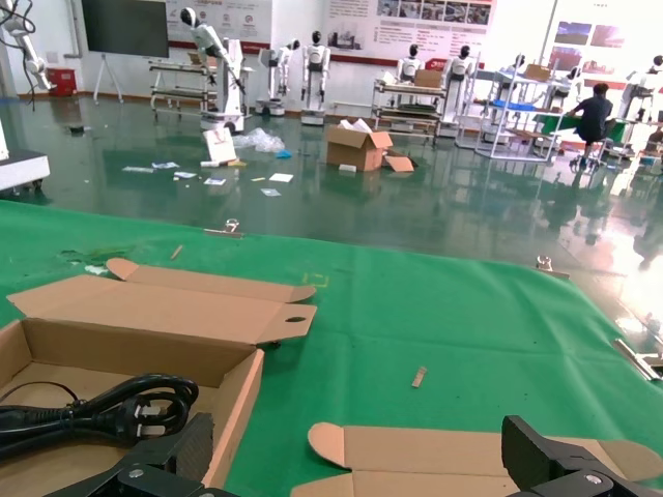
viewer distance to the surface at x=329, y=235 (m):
2.84
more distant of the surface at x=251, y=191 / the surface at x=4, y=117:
surface at x=4, y=117
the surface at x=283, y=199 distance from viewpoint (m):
3.36
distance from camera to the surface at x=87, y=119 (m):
5.03
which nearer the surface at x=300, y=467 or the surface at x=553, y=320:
surface at x=300, y=467
